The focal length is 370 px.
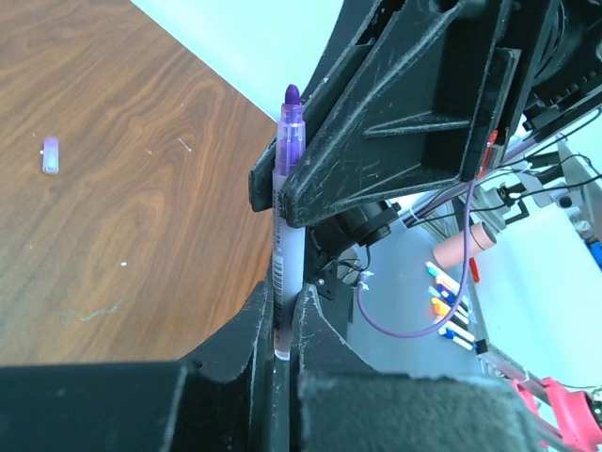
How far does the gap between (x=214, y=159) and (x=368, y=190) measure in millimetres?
454

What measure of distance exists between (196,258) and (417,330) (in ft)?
1.355

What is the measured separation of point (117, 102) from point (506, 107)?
0.473 metres

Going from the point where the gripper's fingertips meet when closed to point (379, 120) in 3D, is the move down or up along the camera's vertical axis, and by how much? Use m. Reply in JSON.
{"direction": "up", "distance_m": 0.058}

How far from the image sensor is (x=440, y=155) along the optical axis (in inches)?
5.55

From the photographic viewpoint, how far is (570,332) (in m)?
2.104

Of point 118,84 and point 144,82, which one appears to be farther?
point 144,82

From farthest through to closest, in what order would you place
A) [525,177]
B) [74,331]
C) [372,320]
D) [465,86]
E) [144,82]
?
[525,177]
[372,320]
[144,82]
[74,331]
[465,86]

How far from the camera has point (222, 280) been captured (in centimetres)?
44.0

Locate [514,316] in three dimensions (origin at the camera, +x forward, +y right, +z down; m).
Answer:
(2.403, 1.375, 0.580)

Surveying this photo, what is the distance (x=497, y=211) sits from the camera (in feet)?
4.535

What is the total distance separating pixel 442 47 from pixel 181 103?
51.0cm

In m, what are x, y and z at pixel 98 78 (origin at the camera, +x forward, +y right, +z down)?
(0.464, -0.267, -0.192)

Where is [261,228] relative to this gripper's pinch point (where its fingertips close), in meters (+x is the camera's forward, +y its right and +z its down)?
(0.386, -0.059, -0.025)

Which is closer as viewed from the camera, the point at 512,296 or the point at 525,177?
the point at 525,177

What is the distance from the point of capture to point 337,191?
113mm

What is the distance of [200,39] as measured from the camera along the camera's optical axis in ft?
2.265

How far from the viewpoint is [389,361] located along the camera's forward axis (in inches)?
22.52

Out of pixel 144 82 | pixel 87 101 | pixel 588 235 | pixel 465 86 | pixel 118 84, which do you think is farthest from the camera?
pixel 588 235

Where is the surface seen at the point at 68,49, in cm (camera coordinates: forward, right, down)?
(45.6, -30.0, -22.6)

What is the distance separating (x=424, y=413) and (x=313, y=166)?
0.081m

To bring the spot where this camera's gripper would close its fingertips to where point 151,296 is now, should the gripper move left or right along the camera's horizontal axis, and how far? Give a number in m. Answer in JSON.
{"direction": "left", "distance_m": 0.149}

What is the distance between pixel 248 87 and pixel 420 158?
26.64 inches

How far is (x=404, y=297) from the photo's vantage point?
0.705m

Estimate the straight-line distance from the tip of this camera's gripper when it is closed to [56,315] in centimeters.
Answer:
25.8

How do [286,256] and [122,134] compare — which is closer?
[286,256]

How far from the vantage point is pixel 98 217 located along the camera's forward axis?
37.2cm
